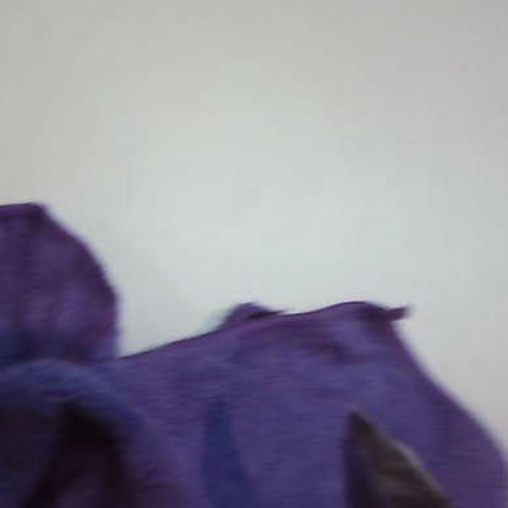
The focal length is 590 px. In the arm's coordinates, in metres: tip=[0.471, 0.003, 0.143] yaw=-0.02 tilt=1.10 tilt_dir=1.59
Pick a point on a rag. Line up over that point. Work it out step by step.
Rag: pixel (170, 393)
Where the gripper would land: (134, 477)
Gap right in the image ≈ 0.005 m
Gap up in the image ≈ 0.025 m
Image right, in the arm's axes = (cos(yaw), sin(yaw)) = (cos(-0.02), sin(-0.02)) = (1.000, -0.020)
Image up, in the arm's axes = (-sin(yaw), cos(yaw)) = (0.020, 1.000)
Move = gap right * image right + gap up * image up = 0.005 * (1.000, -0.020) + 0.025 * (0.020, 1.000) = (0.005, 0.025) m
Goal = tip + move = (0.471, 0.003) + (0.005, 0.025) = (0.476, 0.028) m
Length of the move = sqrt(0.005^2 + 0.025^2) = 0.025 m
Lined up already (within 0.02 m)? 0.025 >= 0.02, so no
